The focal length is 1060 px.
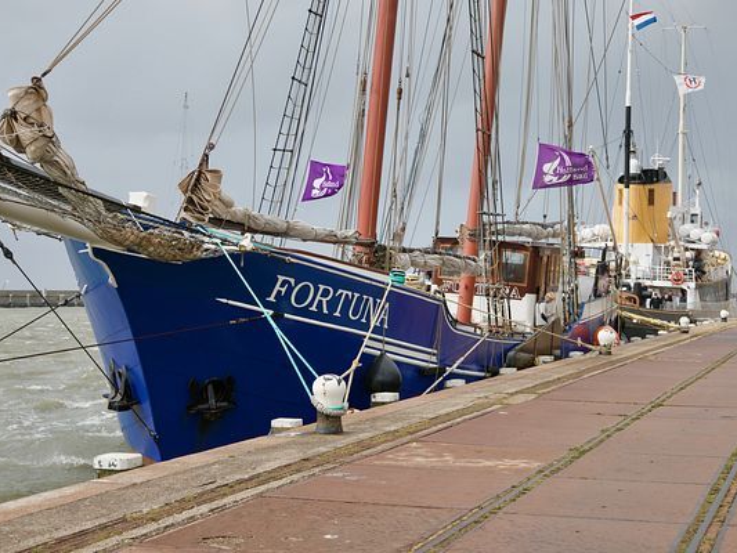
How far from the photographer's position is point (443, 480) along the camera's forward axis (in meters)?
7.37

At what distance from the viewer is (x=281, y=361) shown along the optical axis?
1354cm

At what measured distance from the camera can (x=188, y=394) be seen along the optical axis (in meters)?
12.5

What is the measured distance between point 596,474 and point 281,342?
6.39 metres

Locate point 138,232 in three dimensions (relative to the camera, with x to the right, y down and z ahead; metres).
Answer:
(-2.32, -0.44, 10.71)

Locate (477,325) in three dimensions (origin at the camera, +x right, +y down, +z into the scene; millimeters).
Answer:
(2060, 926, 20037)

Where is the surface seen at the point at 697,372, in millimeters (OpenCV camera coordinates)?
(5393, 1575, 17444)

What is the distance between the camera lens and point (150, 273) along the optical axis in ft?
38.9

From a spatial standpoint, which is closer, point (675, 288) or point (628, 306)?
point (628, 306)

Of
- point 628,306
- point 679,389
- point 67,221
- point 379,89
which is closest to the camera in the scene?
point 67,221

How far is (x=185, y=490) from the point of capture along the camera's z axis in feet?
22.7

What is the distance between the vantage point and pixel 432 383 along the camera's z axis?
1714cm

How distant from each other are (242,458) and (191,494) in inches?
60.2

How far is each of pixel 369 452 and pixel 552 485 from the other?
183 centimetres

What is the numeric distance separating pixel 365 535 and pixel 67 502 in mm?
2033

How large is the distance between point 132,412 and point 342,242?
194 inches

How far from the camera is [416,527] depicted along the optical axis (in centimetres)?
592

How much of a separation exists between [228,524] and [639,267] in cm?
4994

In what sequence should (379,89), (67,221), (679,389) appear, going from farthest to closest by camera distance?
(379,89) → (679,389) → (67,221)

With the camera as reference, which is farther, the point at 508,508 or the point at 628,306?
the point at 628,306

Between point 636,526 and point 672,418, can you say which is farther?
point 672,418

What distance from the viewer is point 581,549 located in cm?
550

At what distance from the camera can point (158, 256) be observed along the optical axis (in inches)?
437
